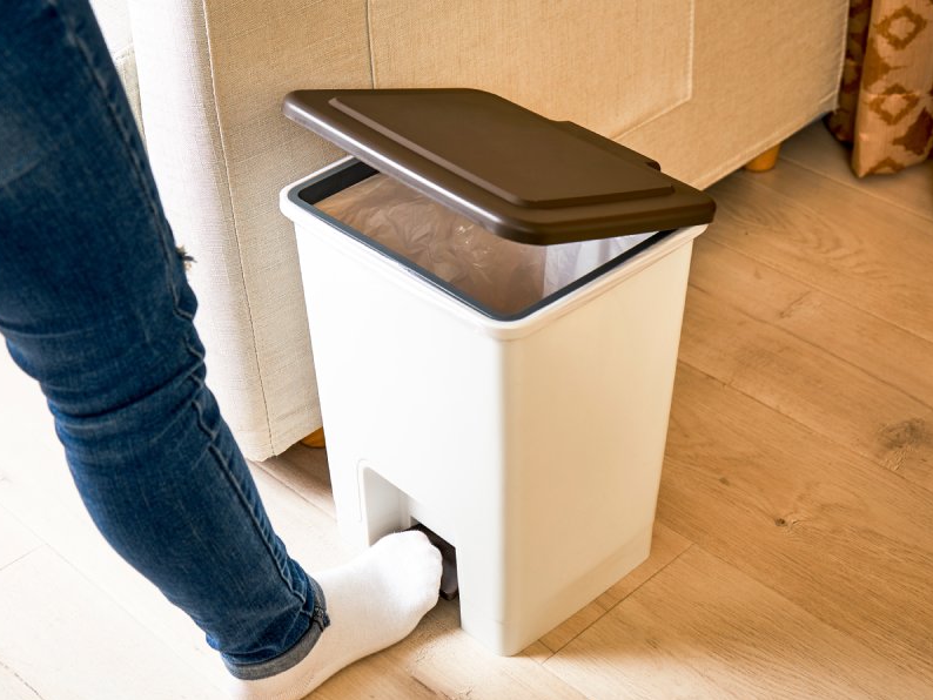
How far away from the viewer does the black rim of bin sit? Depth: 4.4 ft.
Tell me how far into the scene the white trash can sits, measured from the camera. Looks like 3.9 ft.
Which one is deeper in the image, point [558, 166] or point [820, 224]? Farther: point [820, 224]
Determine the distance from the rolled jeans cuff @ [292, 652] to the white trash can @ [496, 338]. They're about 0.9 ft apart.
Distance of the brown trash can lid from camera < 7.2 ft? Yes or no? yes
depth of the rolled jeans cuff Its depth is about 4.2 ft.
